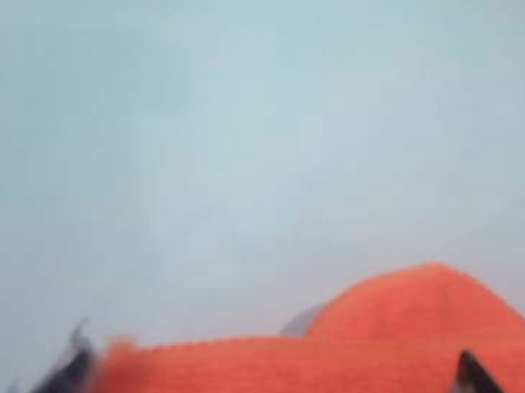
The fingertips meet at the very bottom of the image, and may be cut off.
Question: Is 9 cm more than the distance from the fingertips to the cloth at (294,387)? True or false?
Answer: true

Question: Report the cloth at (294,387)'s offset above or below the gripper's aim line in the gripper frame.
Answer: 3.8 cm down

